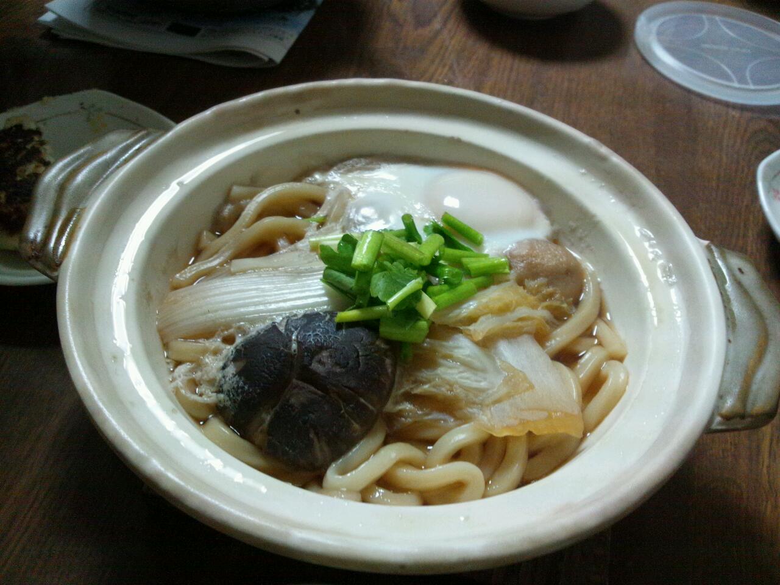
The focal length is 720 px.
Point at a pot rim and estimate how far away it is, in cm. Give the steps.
Pixel: (385, 551)
Endpoints: (72, 373), (699, 434)
Span in the image = √((699 - 72)² + (434 - 373)²) = 630 px
True span ≈ 18.1 cm
Depth = focal length × true span / span in the image = 720 × 18.1 / 630 = 20.7 cm
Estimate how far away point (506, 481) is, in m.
0.258
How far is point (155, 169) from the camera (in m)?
0.295
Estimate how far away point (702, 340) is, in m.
0.259
